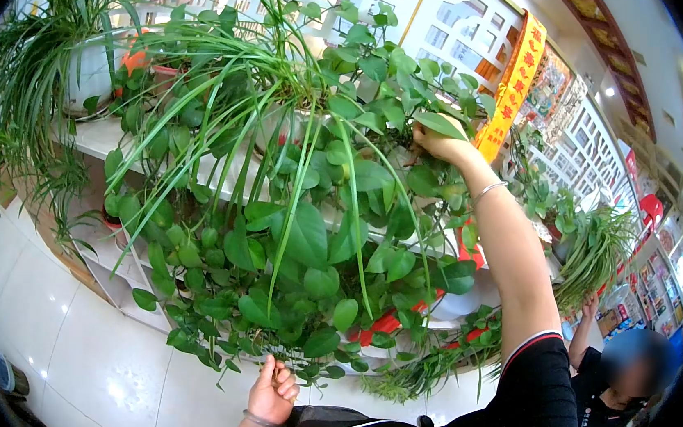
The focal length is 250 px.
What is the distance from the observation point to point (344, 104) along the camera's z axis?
0.436 meters

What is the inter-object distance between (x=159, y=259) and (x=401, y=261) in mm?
428

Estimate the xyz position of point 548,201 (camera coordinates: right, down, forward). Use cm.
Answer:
(63.8, -3.0, 58.0)

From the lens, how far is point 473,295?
28.28 inches

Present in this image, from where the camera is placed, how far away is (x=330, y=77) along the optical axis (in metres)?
0.479

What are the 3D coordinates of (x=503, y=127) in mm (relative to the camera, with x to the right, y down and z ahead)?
(465, -238, 578)

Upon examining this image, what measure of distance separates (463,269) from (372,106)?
335mm

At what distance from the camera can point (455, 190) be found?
379 millimetres

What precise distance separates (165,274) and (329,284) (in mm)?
313

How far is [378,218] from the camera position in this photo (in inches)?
17.46

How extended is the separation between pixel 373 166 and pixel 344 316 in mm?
268

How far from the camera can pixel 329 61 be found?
508 millimetres

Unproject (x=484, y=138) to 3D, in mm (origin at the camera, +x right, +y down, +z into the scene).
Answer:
(391, -200, 587)

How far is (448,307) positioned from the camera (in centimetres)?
74.9

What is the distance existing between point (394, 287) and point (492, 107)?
1.646 feet

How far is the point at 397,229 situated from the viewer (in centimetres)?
37.4

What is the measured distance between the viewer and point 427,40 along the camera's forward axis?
0.493 m
